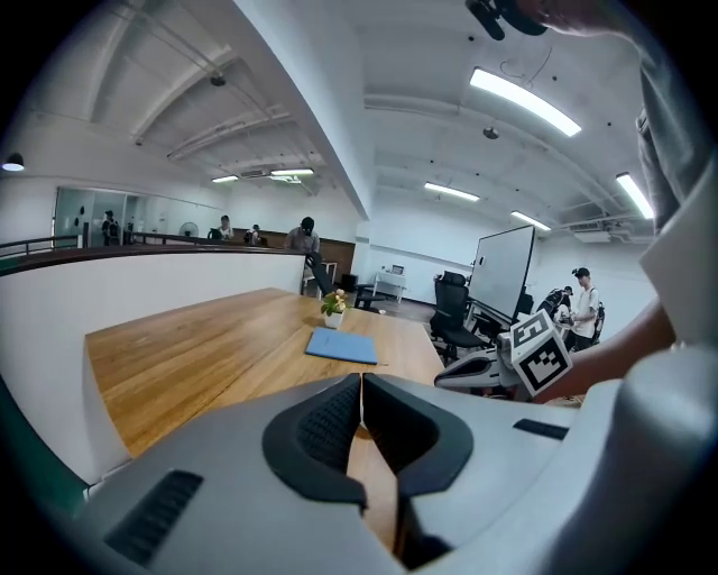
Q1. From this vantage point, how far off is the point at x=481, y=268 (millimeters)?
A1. That's 2010 mm.

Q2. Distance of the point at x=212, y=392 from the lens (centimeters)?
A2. Approximately 24.1 cm.

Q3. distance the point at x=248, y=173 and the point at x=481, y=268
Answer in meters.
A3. I get 5.935 m.

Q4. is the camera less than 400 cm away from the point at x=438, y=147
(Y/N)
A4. Y

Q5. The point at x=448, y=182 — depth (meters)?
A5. I'd estimate 3.533 m.

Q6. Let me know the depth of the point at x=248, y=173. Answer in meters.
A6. 3.778 m or so.

